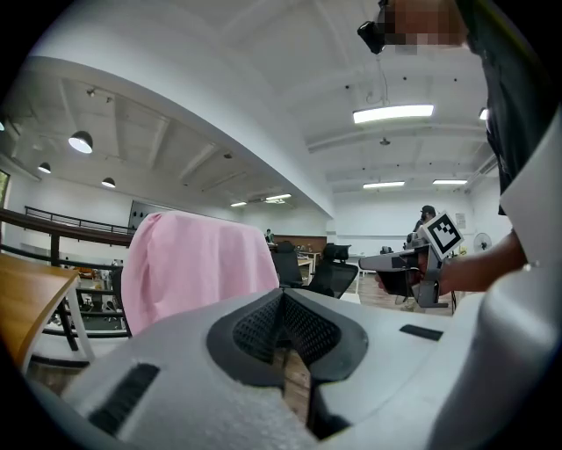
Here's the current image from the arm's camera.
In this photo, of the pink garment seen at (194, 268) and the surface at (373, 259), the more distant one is the pink garment seen at (194, 268).
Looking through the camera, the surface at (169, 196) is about 16.4ft away.
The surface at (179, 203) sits 17.7ft from the camera.
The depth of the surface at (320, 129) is 8.9ft.
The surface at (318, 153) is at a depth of 11.3ft.
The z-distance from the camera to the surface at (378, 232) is 14.6ft.
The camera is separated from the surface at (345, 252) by 3.8ft.
